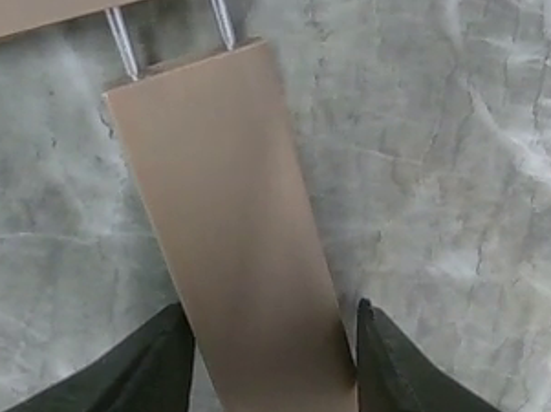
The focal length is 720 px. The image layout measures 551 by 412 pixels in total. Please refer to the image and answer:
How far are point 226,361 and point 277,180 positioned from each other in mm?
39

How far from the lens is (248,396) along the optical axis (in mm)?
145

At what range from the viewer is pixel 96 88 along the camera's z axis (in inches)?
5.23

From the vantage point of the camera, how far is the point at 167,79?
12.0 centimetres

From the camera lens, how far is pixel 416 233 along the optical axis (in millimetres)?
150

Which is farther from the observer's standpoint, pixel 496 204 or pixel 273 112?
pixel 496 204

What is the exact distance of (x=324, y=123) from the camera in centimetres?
14.0

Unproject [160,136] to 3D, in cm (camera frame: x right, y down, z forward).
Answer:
(-1.9, -1.2, 12.3)

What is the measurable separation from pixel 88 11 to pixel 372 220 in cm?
6.8

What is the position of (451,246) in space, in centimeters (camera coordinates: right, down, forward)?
(3.8, 0.9, 15.3)

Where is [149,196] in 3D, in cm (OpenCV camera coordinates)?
(-2.2, -0.2, 12.7)

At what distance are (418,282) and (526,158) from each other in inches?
1.36

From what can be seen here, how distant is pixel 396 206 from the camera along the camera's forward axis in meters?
0.148

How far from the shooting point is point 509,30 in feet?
0.449

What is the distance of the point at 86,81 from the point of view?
0.132 meters

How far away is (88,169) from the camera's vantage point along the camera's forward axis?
138 millimetres

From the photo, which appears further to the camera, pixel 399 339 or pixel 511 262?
pixel 511 262

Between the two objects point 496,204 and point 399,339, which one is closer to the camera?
point 399,339

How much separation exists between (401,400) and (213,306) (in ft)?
0.173

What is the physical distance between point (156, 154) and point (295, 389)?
0.184ft
